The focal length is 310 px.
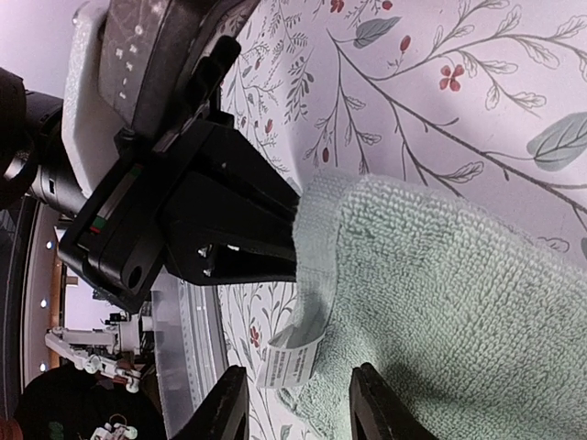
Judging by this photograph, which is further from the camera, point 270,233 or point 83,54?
point 270,233

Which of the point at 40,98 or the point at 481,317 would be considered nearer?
the point at 481,317

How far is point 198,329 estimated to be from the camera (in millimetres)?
348

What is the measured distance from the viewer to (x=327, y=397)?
0.121 meters

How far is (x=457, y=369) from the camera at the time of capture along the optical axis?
71 millimetres

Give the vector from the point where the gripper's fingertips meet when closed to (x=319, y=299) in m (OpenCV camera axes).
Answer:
(0.007, -0.024, 0.015)

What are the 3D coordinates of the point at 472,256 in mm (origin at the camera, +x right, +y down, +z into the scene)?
(44, 9, 68)

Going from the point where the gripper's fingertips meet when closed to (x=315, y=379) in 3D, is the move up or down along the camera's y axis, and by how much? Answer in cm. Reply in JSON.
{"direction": "down", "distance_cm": 1.9}

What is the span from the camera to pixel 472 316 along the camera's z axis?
68mm

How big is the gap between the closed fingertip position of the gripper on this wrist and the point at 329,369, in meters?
0.031

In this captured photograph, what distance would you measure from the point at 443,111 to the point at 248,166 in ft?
0.251

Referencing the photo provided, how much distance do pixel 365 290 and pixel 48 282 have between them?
471.0cm

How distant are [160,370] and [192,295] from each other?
415 millimetres

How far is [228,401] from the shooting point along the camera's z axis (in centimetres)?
7.1

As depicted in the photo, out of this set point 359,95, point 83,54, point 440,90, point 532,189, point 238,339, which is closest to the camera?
point 83,54

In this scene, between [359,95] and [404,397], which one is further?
[359,95]

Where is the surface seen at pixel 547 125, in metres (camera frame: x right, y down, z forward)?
(0.075, -0.028, 0.070)

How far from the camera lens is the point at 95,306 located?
266.1 centimetres

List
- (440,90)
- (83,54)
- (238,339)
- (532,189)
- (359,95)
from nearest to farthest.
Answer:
(83,54) → (532,189) → (440,90) → (359,95) → (238,339)

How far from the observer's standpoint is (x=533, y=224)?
7.4cm

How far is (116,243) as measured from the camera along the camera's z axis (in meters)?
0.085

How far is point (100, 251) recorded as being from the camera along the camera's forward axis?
3.24 inches

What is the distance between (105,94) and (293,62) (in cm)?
17.0

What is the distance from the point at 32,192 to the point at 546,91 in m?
0.216

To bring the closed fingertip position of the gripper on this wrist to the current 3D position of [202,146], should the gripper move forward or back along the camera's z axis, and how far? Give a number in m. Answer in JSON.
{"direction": "forward", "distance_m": 0.018}

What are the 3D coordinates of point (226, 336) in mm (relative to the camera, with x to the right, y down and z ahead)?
(-63, 109, 270)

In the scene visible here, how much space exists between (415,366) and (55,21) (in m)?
0.607
